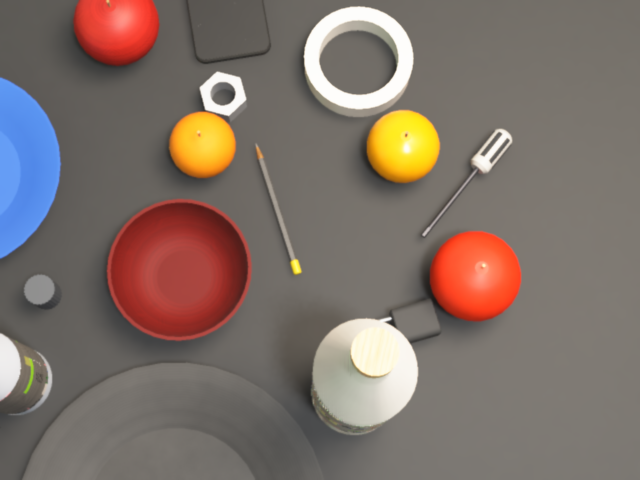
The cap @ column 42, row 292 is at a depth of 0.940 m.
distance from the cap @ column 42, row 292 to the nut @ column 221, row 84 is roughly 0.254 m
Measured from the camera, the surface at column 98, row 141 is 1.003 m away.
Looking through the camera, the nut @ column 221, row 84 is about 1.003 m away.
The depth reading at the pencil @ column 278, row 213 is 0.982 m.
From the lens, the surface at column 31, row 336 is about 0.961 m away.
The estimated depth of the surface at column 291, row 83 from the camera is 1.018 m.
